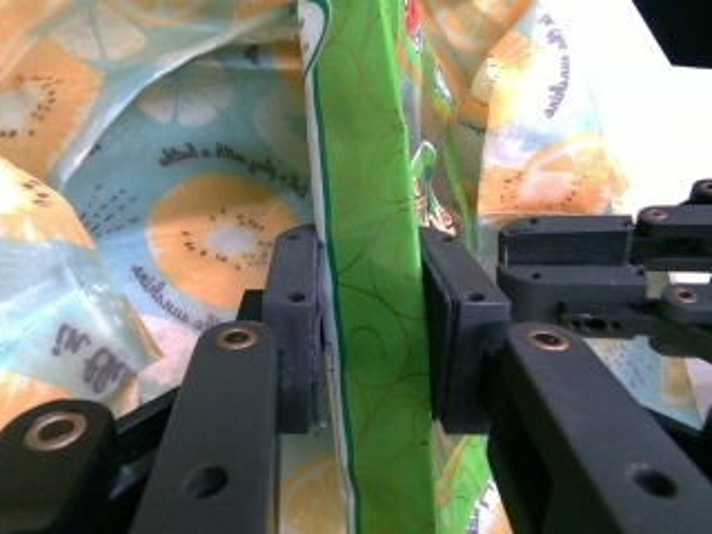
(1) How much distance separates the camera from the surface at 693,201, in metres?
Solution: 0.176
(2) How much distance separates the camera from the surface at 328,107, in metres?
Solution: 0.096
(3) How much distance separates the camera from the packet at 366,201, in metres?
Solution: 0.093
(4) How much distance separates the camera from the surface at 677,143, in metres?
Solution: 0.403
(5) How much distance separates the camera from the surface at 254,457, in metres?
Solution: 0.053
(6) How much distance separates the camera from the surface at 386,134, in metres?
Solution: 0.093
